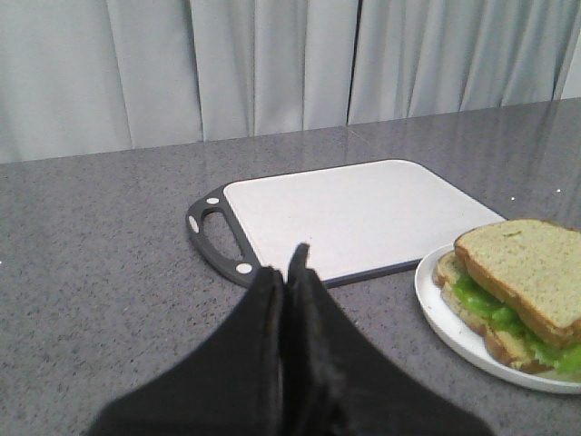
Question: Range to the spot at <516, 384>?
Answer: 33.0 cm

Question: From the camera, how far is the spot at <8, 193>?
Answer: 58.4 cm

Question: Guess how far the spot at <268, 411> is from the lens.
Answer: 6.2 cm

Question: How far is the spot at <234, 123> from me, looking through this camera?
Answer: 77.2 cm

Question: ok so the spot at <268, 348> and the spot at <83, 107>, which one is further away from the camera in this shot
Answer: the spot at <83, 107>

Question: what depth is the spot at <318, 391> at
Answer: 7.3 cm

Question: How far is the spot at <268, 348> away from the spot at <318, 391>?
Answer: 1.3 cm

